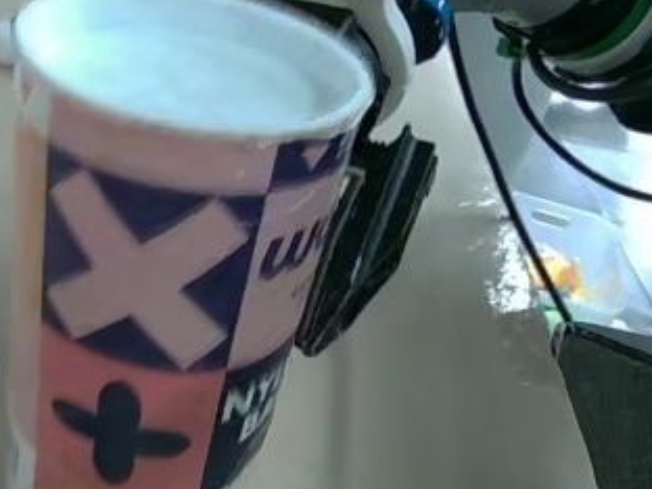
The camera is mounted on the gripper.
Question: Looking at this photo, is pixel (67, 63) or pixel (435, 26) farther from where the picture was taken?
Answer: pixel (435, 26)

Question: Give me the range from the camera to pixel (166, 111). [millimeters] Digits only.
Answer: 134

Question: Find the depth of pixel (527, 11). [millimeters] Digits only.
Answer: 363

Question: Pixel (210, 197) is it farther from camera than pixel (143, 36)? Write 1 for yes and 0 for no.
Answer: 0

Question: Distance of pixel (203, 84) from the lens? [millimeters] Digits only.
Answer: 150

